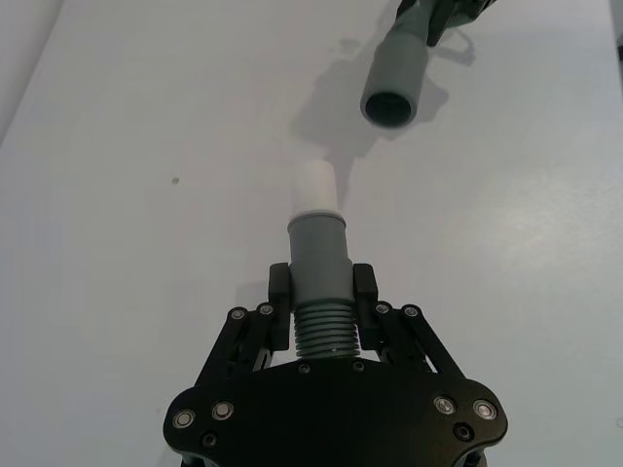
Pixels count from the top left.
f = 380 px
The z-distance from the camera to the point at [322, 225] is 5.9 inches.
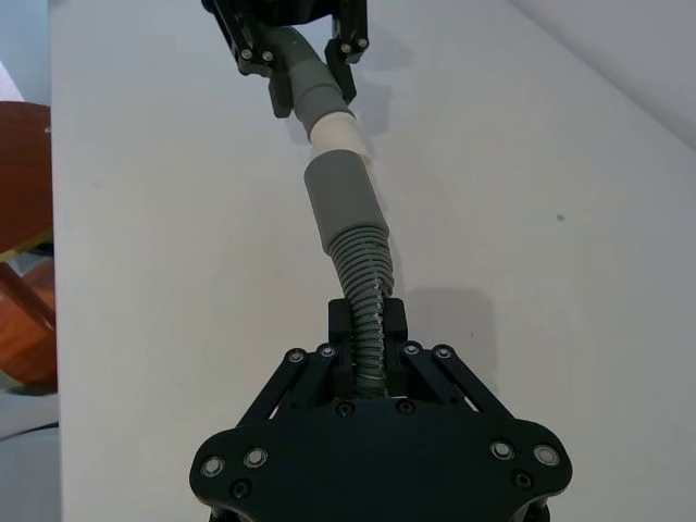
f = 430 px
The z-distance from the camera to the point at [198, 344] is 8.0 inches.
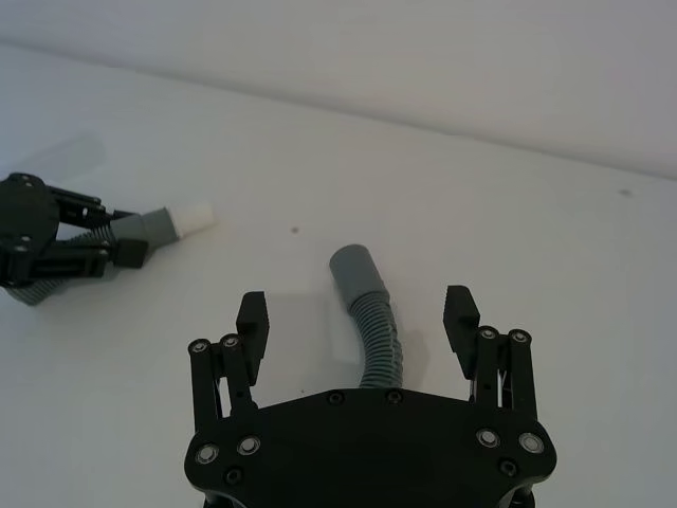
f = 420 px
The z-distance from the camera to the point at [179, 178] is 13.0 inches.
